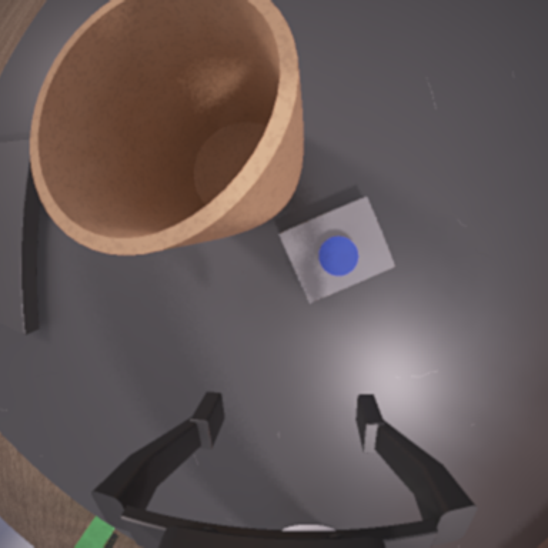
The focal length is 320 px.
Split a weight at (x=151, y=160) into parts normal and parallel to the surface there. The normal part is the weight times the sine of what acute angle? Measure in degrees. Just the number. 3
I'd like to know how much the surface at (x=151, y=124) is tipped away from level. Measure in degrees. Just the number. 88
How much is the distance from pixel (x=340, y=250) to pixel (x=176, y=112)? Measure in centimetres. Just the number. 13.8
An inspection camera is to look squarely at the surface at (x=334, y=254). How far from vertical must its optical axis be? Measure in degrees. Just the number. 0
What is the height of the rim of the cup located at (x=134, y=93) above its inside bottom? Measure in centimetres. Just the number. 14.8
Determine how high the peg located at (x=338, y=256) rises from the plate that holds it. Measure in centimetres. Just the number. 0.8
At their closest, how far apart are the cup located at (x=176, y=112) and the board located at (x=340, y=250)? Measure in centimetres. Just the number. 1.2
